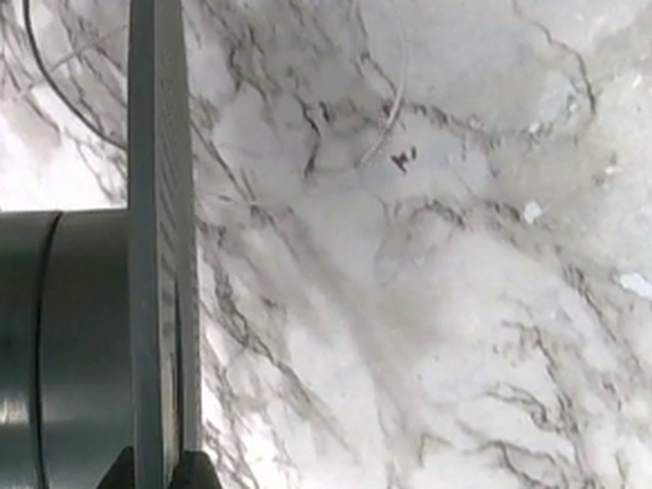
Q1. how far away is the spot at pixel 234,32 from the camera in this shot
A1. about 31.5 cm

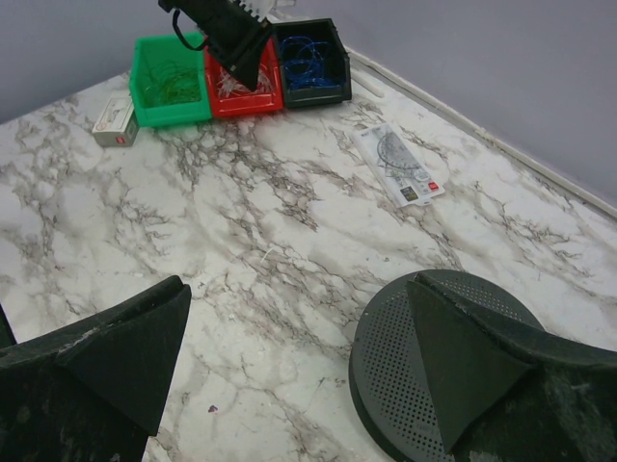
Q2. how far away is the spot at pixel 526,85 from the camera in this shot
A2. about 56.5 cm

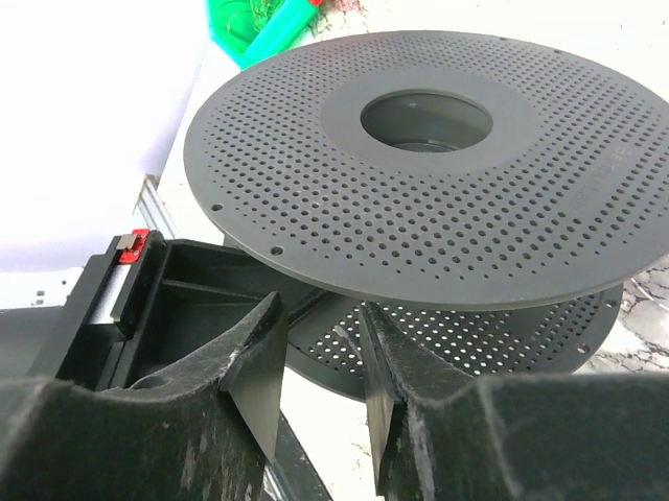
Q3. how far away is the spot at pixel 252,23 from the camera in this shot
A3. about 53.6 cm

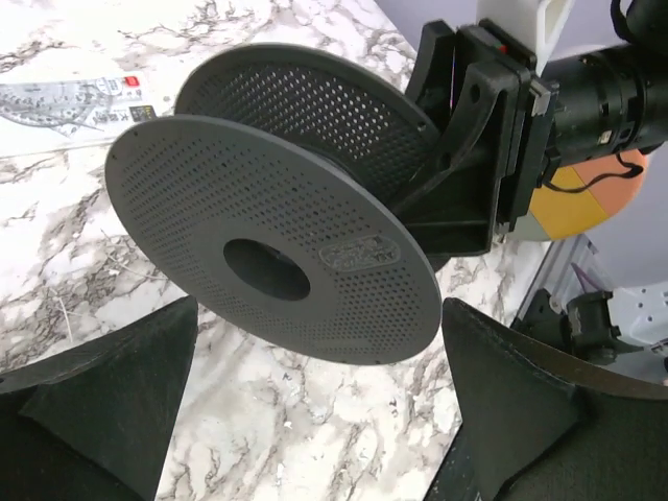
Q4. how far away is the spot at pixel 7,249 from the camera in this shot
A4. about 34.5 cm

